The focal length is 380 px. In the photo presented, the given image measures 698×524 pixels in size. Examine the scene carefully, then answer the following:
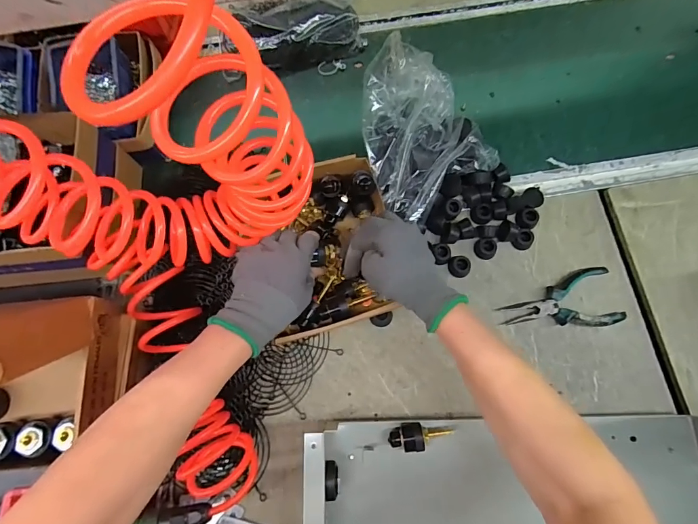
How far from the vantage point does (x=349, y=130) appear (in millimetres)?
607

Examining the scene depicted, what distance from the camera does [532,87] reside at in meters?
0.605

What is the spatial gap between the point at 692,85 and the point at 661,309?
1.301 feet

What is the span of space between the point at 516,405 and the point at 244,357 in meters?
0.241

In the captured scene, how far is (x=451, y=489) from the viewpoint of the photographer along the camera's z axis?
1.521 ft

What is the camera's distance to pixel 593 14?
642 mm

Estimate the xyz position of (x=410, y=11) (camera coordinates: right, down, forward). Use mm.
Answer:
(108, -438, 661)

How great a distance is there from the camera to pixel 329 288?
506 mm

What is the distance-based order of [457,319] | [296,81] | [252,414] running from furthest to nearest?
[296,81], [252,414], [457,319]

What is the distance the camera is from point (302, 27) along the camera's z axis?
1.958 feet

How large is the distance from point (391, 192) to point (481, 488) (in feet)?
1.256

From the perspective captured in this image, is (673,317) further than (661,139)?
No

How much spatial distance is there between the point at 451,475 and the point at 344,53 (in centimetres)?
64.1

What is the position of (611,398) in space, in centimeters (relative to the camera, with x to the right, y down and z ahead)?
(33.5, 17.3, 48.8)

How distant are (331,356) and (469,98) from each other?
1.491 feet

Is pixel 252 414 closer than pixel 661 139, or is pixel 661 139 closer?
pixel 252 414

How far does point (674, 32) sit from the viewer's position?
63.0 cm

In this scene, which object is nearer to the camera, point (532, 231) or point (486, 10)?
point (532, 231)

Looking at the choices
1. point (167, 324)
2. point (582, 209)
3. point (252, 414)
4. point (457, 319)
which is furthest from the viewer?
point (582, 209)

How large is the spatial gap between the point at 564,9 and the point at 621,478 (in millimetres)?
715

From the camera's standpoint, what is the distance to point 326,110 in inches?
23.65

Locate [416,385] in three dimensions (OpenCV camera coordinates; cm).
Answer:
(8.8, 16.2, 50.3)

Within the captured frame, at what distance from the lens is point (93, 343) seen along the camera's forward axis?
41.9 centimetres
